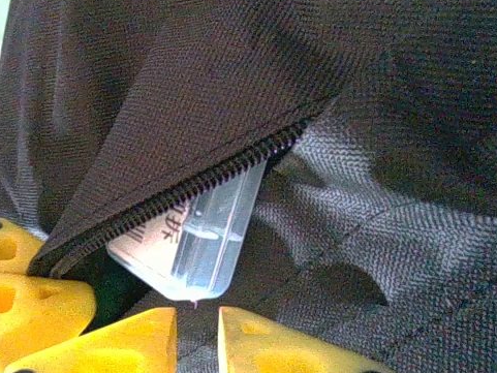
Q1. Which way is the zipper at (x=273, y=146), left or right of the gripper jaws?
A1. I'm going with right.

